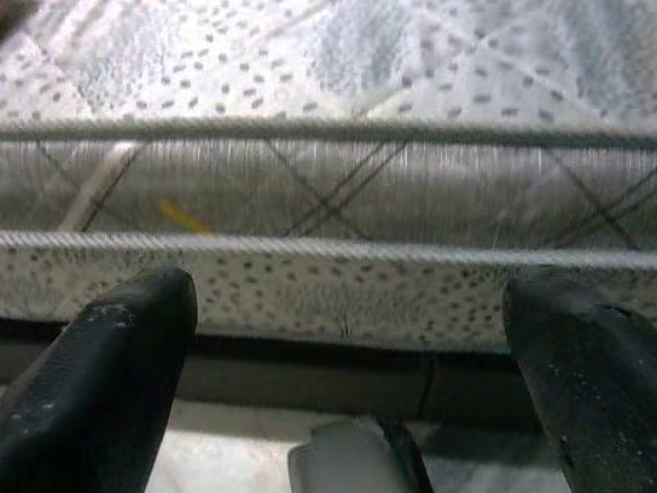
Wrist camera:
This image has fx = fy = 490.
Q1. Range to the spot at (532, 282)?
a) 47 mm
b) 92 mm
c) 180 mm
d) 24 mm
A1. b

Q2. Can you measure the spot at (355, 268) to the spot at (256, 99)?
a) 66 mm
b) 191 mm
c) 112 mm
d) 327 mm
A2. c

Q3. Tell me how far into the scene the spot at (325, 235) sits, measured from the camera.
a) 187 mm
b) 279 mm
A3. b

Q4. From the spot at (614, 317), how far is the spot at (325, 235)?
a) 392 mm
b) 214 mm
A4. b

